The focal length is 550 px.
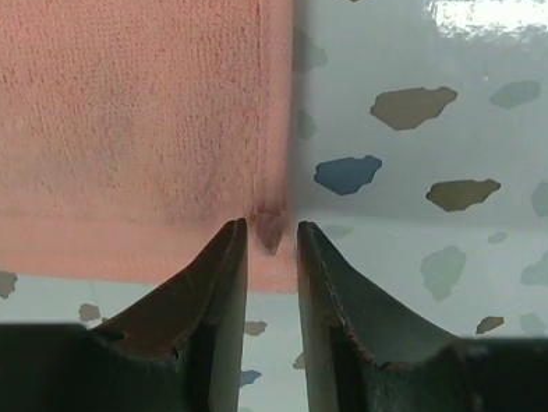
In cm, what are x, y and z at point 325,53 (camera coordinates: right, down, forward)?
(1.3, -3.7, 13.3)

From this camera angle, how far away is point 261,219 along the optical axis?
16.5 cm

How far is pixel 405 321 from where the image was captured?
0.08 m

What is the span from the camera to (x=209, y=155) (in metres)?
0.15

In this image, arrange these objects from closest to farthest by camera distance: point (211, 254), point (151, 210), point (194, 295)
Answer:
point (194, 295) → point (211, 254) → point (151, 210)

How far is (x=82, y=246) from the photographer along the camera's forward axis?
0.18 m

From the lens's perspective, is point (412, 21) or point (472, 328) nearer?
point (412, 21)

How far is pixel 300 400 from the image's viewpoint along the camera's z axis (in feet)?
0.71

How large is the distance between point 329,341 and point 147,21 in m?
0.10

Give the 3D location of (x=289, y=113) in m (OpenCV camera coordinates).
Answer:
(0.004, -0.024, 0.144)

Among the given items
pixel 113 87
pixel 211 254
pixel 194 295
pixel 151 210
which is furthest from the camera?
pixel 151 210

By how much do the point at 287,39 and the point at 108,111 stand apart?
0.179 feet

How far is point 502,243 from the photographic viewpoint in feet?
0.53

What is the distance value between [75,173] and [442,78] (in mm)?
108

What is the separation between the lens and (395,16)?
0.411 ft

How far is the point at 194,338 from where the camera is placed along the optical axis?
0.07m

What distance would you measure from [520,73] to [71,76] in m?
0.12

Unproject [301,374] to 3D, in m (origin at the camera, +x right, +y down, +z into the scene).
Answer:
(0.010, 0.062, 0.208)

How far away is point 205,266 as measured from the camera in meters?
0.11

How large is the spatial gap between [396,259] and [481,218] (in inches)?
1.11

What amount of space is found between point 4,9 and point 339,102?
0.09m

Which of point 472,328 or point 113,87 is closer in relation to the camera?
point 113,87
